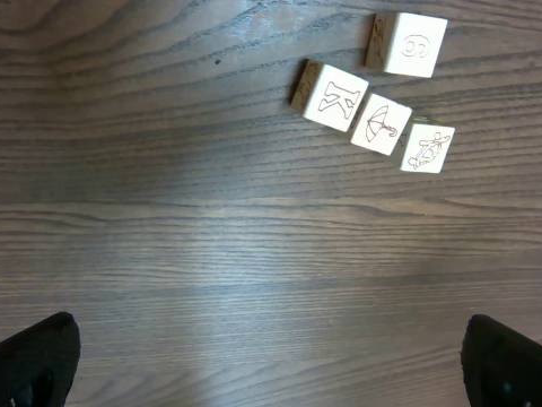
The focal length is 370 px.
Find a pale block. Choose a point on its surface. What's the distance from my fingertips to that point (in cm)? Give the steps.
Where the fingertips would meet: at (262, 334), depth: about 9.5 cm
Pale block: at (328, 97), depth: about 20.0 cm
Ahead = object depth - fingertip depth = 20.0 - 9.5 = 10.5 cm
Right of the fingertips: about 3.5 cm
Down from the fingertips: about -9.2 cm
Total distance = sqrt(ahead^2 + right^2 + down^2) = sqrt(10.5^2 + 3.5^2 + (-9.2)^2) = 14.4 cm
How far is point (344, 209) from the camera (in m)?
0.271
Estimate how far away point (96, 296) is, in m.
0.261
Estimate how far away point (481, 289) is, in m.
0.340
